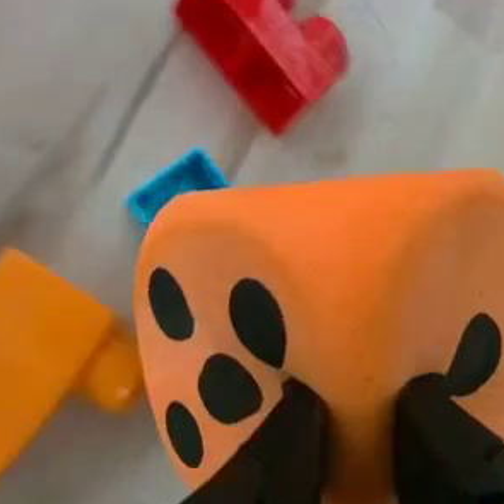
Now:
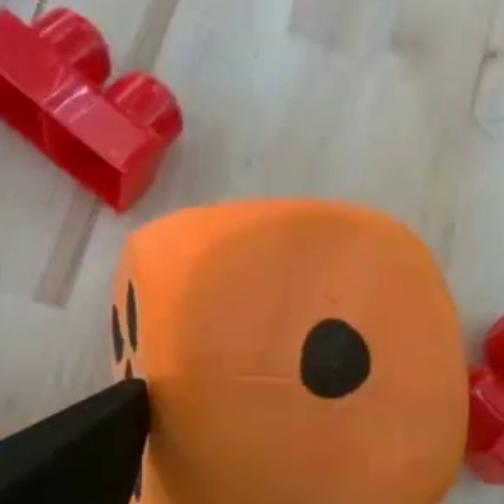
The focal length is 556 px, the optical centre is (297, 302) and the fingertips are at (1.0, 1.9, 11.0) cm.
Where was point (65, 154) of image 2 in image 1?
[246, 76]
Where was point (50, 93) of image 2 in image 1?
[260, 20]
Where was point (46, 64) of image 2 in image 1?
out of view
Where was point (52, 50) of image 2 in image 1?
out of view
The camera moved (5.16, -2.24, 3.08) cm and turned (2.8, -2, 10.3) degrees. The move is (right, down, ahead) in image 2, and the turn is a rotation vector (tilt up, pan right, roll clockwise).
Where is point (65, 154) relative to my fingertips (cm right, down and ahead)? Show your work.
In image 1: (246, 76)
Lens distortion: small
Without the rotation = (246, 76) rotated by (-2.8, 2, -10.3) degrees = (230, 118)
Shift in x = 230 - 65 = 165 px
Pixels from centre = 230 - 297 = -67 px
Depth = (focal length · move right - pixels from centre · move ahead) / shift = (556 · 5.16 - (-67) · 3.08) / 165 = (2868.96 - (-206.36)) / 165 = 3075.32 / 165 = 18.6 cm
Right of the camera = (x - centre x) · depth / focal length = (65 - 297) · 18.6 / 556 = -7.8 cm
Down from the camera = (y - centre y) · depth / focal length = (154 - 302) · 18.6 / 556 = -5.0 cm
Offset = (right, down, depth) - fingertips = (-7.8, -5.0, 18.6) - (1.0, 1.9, 11.0) = (-8.8, -6.9, 7.6) cm
Between the fingers? no
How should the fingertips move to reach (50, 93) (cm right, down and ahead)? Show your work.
In image 1: (260, 20)
Lens distortion: small
Without the rotation = (260, 20) rotated by (-2.8, 2, -10.3) degrees = (234, 63)
Shift in x = 234 - 50 = 184 px
Pixels from centre = 234 - 297 = -63 px
Depth = (focal length · move right - pixels from centre · move ahead) / shift = (556 · 5.16 - (-63) · 3.08) / 184 = (2868.96 - (-194.04)) / 184 = 3063 / 184 = 16.6 cm
Right of the camera = (x - centre x) · depth / focal length = (50 - 297) · 16.6 / 556 = -7.4 cm
Down from the camera = (y - centre y) · depth / focal length = (93 - 302) · 16.6 / 556 = -6.2 cm
Offset = (right, down, depth) - fingertips = (-7.4, -6.2, 16.6) - (1.0, 1.9, 11.0) = (-8.4, -8.1, 5.6) cm
Between the fingers? no
